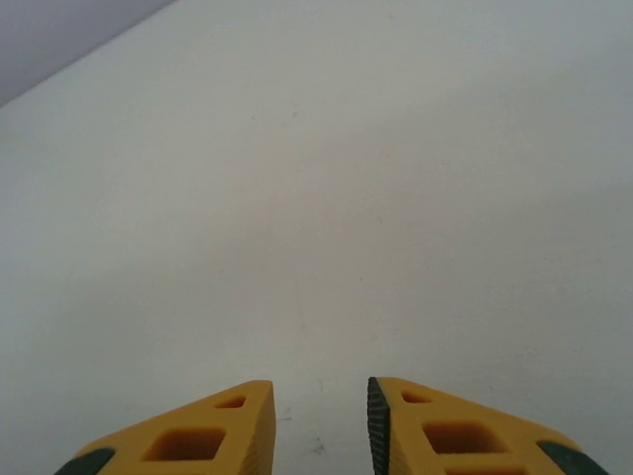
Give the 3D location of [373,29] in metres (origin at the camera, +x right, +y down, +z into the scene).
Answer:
(0.038, -0.139, 0.281)

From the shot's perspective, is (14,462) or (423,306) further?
(14,462)

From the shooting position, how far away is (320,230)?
230 millimetres

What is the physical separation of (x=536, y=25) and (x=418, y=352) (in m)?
0.182

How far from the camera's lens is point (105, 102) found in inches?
16.89

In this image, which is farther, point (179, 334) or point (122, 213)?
point (122, 213)

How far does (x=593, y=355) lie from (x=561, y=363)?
0.011 metres

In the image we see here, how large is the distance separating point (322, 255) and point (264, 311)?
43mm

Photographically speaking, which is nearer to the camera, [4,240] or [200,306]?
[200,306]

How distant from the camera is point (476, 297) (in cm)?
17.6

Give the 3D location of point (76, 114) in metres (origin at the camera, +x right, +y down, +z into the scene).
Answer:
(-0.254, -0.130, 0.450)

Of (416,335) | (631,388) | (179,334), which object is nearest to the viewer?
(631,388)

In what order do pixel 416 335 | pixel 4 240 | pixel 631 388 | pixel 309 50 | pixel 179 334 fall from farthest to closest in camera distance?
pixel 4 240 > pixel 309 50 > pixel 179 334 > pixel 416 335 > pixel 631 388

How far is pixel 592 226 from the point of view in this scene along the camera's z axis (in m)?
0.166

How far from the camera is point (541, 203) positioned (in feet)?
0.589

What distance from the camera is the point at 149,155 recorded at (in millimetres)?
345

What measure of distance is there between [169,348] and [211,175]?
119 millimetres

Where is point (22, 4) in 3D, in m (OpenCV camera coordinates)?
(-0.341, -0.270, 0.497)

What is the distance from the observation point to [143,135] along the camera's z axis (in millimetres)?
364

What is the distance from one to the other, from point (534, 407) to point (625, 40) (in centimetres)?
17.3

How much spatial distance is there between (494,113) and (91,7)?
1.647 ft

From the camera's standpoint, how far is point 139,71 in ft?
1.385

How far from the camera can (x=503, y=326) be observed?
0.166 meters
